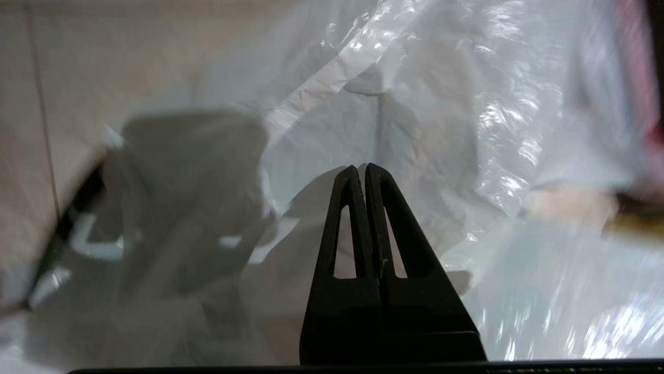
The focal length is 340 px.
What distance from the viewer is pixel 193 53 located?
1.304 ft

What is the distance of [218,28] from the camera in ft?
1.33

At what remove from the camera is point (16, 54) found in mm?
345

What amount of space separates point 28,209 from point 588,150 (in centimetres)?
73.8

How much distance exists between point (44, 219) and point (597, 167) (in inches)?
29.43

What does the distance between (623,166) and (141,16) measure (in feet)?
2.29

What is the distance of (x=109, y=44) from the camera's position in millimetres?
370

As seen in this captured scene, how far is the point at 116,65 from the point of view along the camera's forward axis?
0.37 m

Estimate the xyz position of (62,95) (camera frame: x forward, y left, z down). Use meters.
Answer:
(0.356, 0.286, -0.102)

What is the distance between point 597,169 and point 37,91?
0.76 metres

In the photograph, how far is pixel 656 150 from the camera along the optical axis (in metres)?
0.47

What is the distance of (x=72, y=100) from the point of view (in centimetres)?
35.8

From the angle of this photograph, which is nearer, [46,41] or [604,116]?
[46,41]

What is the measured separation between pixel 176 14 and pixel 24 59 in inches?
6.31

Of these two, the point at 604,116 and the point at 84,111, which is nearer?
the point at 84,111

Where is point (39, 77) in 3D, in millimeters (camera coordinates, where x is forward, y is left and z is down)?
(350, 305, -119)

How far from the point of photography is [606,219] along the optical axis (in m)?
0.58

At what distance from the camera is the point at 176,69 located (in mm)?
391

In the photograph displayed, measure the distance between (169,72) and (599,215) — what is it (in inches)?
27.77

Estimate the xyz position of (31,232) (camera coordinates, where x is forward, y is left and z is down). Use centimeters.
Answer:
(34.3, 30.8, 4.2)
